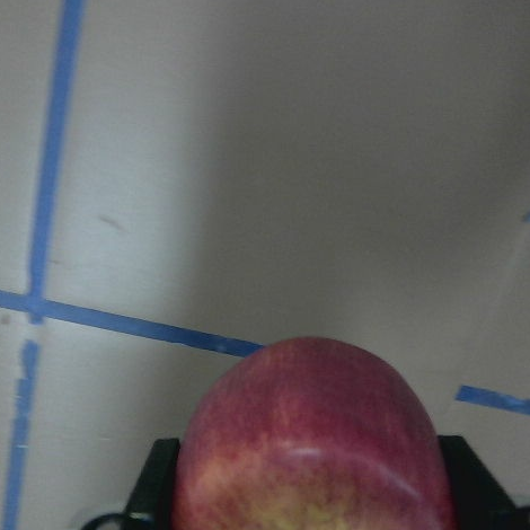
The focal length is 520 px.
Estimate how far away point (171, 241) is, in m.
0.27
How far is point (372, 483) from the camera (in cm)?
11.8
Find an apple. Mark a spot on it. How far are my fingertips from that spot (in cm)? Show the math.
Where the fingertips would meet: at (306, 458), depth: about 16.0 cm
Apple: at (311, 442), depth: about 12.0 cm
Ahead = object depth - fingertip depth = 12.0 - 16.0 = -4.0 cm
Right of the fingertips: about -0.2 cm
Down from the fingertips: about -1.8 cm
Distance = sqrt(ahead^2 + right^2 + down^2) = sqrt((-4.0)^2 + (-0.2)^2 + (-1.8)^2) = 4.4 cm
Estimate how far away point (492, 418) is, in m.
0.29
